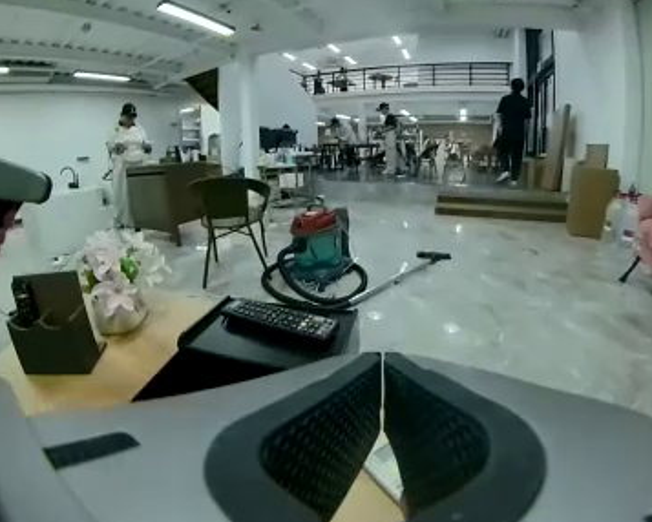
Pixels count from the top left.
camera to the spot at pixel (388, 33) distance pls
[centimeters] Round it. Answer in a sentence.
The spot at pixel (388, 33) appears at a camera distance of 306 centimeters.
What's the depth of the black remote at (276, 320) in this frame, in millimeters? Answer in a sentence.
Measured from the camera, the black remote at (276, 320) is 417 millimeters away.
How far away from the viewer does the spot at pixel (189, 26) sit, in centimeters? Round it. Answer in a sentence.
The spot at pixel (189, 26) is at a depth of 325 centimeters.
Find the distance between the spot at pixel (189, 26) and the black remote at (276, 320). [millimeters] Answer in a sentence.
The spot at pixel (189, 26) and the black remote at (276, 320) sit about 5062 millimeters from each other.
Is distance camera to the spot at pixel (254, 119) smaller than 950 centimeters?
Yes.
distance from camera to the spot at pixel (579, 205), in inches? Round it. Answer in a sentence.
From the lens, the spot at pixel (579, 205) is about 78 inches away.
